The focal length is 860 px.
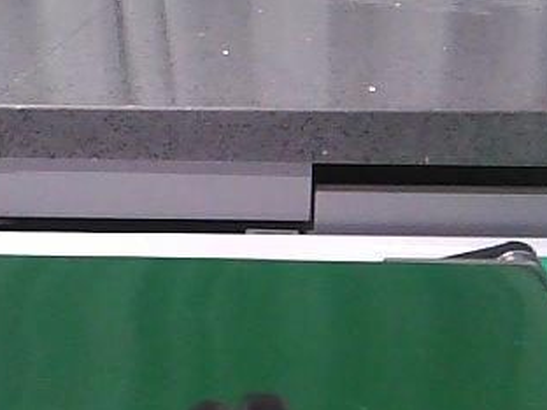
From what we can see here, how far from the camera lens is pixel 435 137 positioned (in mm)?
578

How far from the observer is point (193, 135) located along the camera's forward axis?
582mm

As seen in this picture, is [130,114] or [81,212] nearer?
[130,114]

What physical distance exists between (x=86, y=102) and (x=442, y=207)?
0.26 meters

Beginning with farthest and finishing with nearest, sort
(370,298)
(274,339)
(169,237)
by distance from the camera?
(169,237)
(370,298)
(274,339)

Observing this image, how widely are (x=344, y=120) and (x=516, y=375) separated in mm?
270

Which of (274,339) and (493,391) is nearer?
(493,391)

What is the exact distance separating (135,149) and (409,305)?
264 mm

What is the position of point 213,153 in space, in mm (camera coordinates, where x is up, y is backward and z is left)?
(35, -587, 41)

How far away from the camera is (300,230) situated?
63.1cm

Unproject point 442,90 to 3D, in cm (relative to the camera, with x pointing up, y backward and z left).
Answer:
(8.0, -61.7, -11.8)

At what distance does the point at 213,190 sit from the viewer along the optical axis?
61.0cm

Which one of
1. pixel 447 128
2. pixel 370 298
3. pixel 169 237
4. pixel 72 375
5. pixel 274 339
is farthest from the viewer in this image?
pixel 169 237

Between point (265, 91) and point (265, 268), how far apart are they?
0.23 metres

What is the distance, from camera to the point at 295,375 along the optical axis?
13.28 inches

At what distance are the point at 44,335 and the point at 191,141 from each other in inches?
9.72

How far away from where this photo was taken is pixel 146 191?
2.005ft

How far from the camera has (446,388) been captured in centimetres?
33.1

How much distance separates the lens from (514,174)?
61.2 centimetres

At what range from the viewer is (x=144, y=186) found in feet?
2.00

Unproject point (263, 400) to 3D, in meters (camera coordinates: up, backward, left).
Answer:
(-0.026, -0.112, 0.001)

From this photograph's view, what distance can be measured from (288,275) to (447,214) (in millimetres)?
239

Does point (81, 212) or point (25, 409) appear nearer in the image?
point (25, 409)
